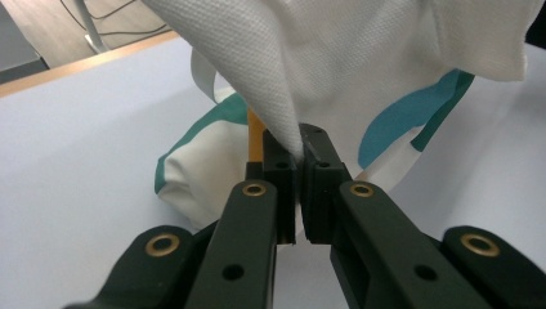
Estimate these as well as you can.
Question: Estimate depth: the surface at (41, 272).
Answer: Around 7.5 in.

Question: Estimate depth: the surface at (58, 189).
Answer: Around 9.2 in.

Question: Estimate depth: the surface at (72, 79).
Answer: Around 13.1 in.

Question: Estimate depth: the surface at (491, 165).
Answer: Around 11.1 in.

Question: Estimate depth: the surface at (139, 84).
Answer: Around 13.2 in.

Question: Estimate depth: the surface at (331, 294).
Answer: Around 7.6 in.

